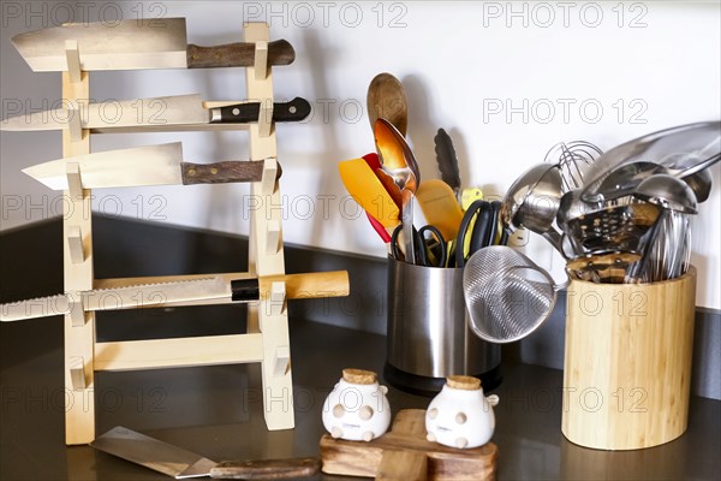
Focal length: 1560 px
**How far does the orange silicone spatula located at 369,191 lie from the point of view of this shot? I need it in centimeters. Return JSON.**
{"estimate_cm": 180.4}

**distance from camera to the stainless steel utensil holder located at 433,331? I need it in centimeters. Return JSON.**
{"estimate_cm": 177.7}

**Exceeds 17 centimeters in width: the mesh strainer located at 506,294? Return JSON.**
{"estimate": false}

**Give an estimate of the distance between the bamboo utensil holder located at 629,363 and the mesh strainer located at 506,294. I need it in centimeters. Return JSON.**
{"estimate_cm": 15.7}

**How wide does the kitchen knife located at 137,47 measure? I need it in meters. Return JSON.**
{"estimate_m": 0.053}

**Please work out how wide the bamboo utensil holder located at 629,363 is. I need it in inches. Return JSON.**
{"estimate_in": 5.1}

